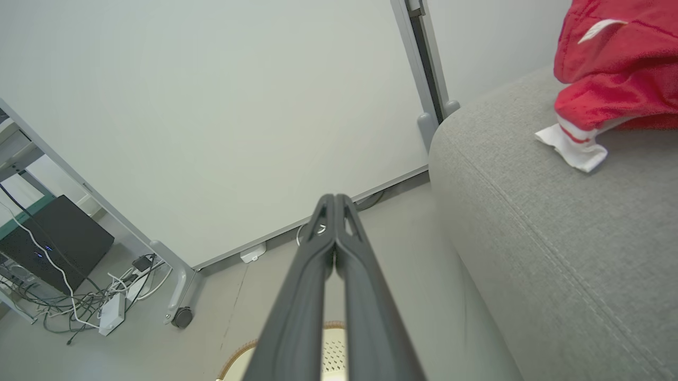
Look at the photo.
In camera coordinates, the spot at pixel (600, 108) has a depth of 7.5 inches.
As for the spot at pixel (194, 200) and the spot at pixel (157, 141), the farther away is the spot at pixel (194, 200).
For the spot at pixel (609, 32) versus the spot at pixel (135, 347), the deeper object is the spot at pixel (135, 347).
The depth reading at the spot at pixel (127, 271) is 55.1 inches.
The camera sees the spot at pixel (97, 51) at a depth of 22.2 inches.
